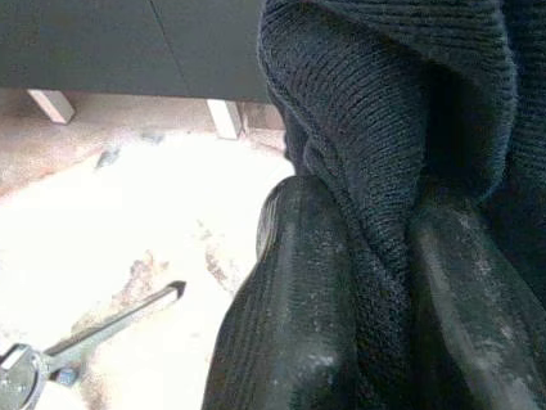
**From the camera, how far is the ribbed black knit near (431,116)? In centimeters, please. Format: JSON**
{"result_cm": 8.0}

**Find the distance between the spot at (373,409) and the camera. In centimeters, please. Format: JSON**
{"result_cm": 7.1}

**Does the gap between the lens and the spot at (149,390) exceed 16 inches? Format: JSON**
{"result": true}

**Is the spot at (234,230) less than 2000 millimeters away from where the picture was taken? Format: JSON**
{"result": true}

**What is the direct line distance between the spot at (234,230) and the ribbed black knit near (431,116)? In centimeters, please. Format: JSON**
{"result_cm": 87.8}

